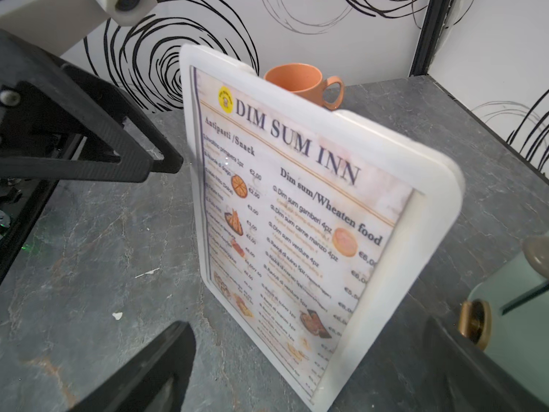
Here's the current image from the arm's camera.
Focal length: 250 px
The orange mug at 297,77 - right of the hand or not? No
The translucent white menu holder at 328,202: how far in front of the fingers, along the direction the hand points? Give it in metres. 0.038 metres
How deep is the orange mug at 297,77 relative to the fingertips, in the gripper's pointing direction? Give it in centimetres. 37.7 centimetres
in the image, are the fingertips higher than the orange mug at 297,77 No
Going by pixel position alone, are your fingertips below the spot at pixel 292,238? Yes
